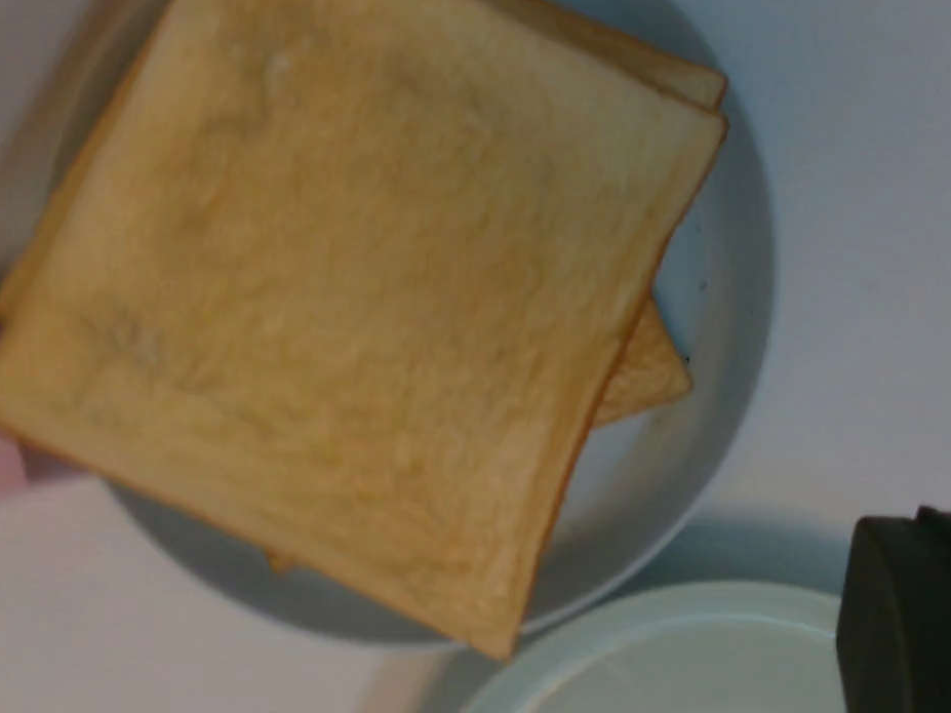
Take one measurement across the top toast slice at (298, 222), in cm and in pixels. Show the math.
Physical size ~ 14.3 cm
Edges: (99, 123), (662, 403)
Apparent size = sqrt((662 - 99)**2 + (403 - 123)**2) = 629 px
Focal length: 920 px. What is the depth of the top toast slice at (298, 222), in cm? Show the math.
Depth = focal length * physical size / apparent size = 920 * 14.3 / 629 = 20.9 cm
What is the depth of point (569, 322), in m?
0.200
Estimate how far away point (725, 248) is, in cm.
24.7
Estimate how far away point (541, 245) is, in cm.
20.1
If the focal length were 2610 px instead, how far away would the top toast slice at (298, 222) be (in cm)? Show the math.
Depth = focal length * physical size / apparent size = 2610 * 14.3 / 629 = 59.3 cm
